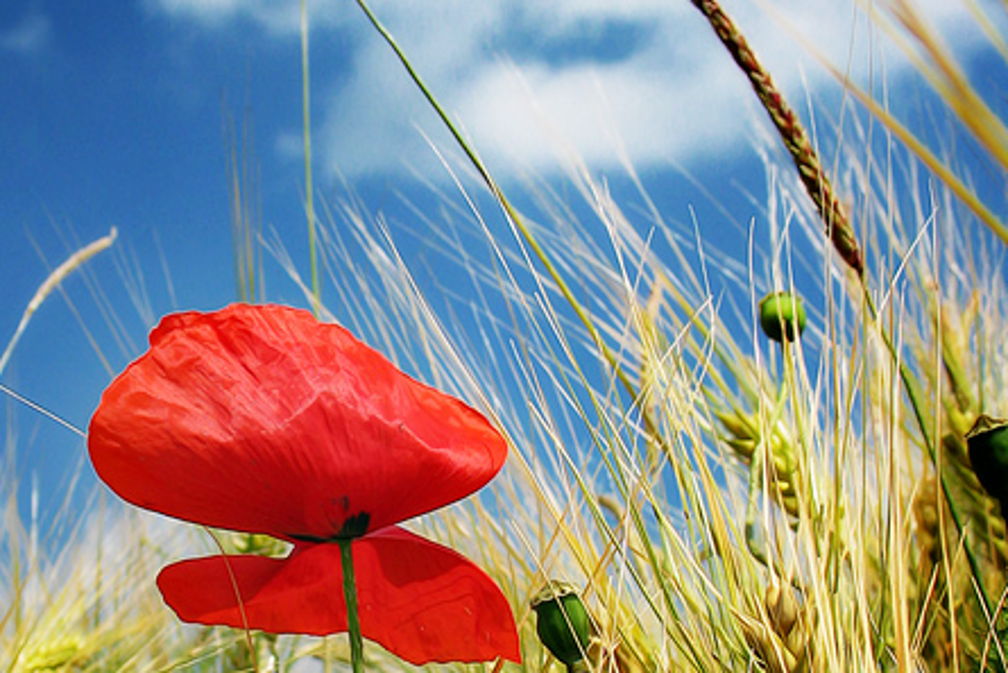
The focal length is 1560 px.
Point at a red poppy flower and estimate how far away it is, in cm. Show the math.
Position in the image: (306, 479)
Opposite edges: (134, 365), (519, 651)
Size in the image = sqrt((519 - 134)^2 + (651 - 365)^2) = 480 px
Real size ≈ 7.3 cm
Distance = focal length * real size / size in the image = 1560 * 7.3 / 480 = 23.7 cm
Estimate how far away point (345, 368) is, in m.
0.234
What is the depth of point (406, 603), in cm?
26.4
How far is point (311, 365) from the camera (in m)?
0.233
